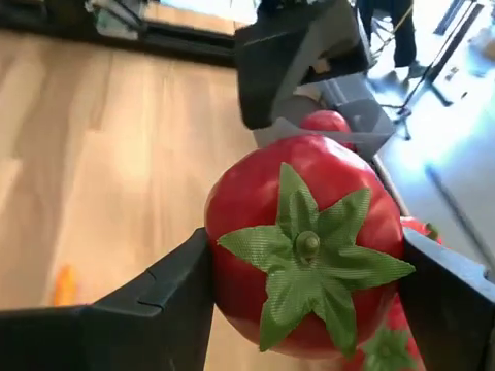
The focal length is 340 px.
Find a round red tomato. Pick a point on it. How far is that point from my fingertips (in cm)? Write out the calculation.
Where the fingertips would meet: pixel (315, 243), depth: about 10.9 cm
Round red tomato: pixel (245, 205), depth: about 8.9 cm
Forward = object depth - fingertip depth = 8.9 - 10.9 = -2.0 cm
Right of the fingertips: about -2.1 cm
Down from the fingertips: about -1.4 cm
Distance = sqrt(forward^2 + right^2 + down^2) = sqrt((-2.0)^2 + (-2.1)^2 + (-1.4)^2) = 3.2 cm
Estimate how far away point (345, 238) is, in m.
0.09
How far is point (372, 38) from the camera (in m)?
3.06
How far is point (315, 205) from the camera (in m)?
0.09
